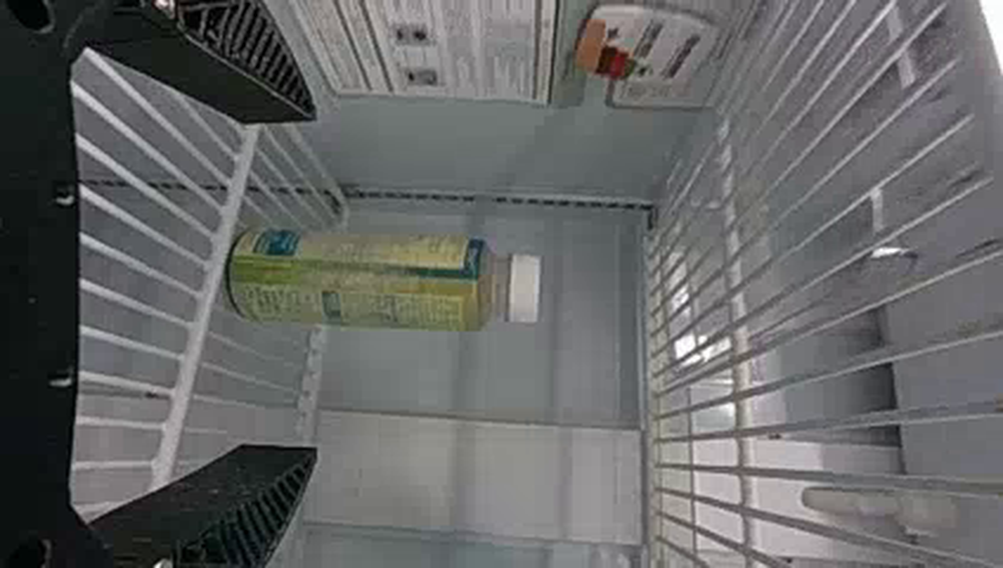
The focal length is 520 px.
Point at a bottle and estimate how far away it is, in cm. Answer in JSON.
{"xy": [379, 282], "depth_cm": 28.1}
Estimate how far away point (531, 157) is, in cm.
39.2
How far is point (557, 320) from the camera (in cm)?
45.7
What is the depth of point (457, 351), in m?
0.452
